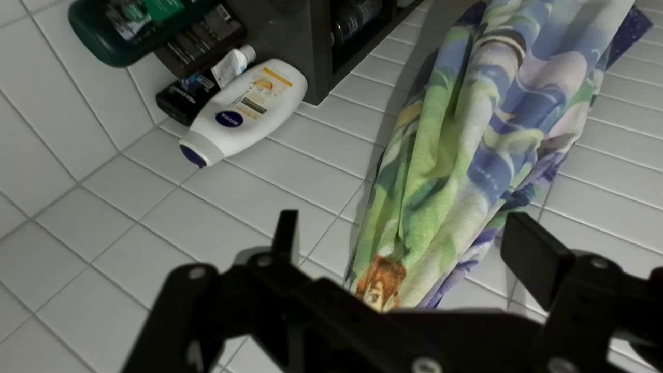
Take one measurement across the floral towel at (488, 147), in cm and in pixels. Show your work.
Real size ≈ 20.7 cm
Endpoints: (402, 109), (553, 176)
Size in pixels = √((553 − 402)² + (176 − 109)²) = 165 px
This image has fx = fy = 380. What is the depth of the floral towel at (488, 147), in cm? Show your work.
Distance = focal length × real size ÷ size in pixels = 380 × 20.7 ÷ 165 = 47.7 cm
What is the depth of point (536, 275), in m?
0.137
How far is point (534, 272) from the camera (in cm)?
13.8
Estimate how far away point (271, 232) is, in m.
0.505
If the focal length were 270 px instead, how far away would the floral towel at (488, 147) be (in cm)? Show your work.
Distance = focal length × real size ÷ size in pixels = 270 × 20.7 ÷ 165 = 33.9 cm
